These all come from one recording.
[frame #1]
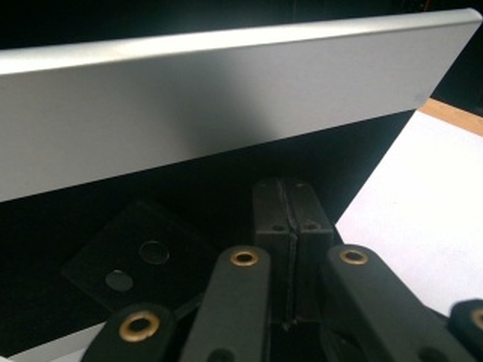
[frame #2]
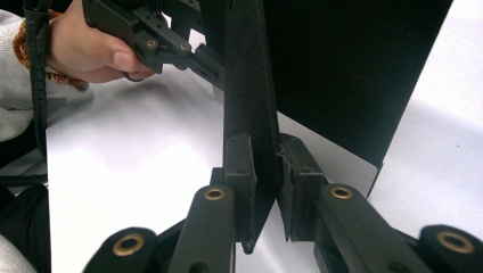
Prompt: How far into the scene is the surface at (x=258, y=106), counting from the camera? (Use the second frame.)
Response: about 96 mm

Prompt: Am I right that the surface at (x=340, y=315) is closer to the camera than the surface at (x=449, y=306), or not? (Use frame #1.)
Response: yep

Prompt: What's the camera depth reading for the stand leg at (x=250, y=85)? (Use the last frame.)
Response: about 98 mm

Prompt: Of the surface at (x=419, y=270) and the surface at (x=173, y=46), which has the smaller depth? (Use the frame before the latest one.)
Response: the surface at (x=173, y=46)

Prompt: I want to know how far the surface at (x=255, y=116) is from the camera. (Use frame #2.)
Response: about 98 mm

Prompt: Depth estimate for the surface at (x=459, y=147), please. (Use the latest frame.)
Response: about 154 mm

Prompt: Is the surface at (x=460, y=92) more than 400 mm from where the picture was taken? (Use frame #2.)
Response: nope

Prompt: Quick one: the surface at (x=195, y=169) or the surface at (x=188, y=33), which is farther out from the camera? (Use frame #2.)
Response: the surface at (x=188, y=33)

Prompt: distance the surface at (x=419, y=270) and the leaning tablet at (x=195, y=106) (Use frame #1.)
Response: about 189 mm

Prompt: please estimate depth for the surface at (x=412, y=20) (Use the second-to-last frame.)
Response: about 86 mm

